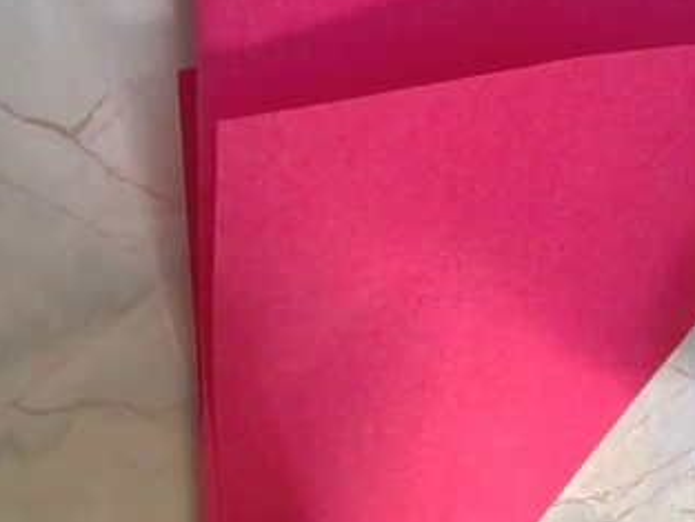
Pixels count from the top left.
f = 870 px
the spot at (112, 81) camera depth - 6 centimetres
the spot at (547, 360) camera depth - 10 centimetres
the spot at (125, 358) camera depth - 7 centimetres
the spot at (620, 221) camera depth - 10 centimetres
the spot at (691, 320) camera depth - 12 centimetres
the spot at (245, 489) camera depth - 8 centimetres
